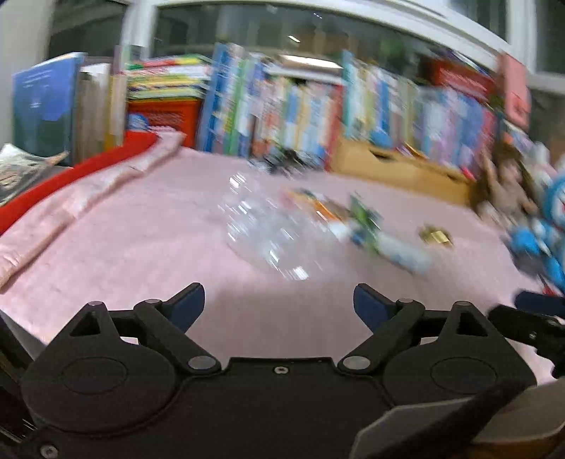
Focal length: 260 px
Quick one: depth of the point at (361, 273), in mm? 298
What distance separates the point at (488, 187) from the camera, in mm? 570
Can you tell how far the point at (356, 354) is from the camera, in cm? 6.2
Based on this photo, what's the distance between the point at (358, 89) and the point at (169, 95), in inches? 19.7
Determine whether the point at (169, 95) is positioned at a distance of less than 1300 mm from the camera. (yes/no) Yes
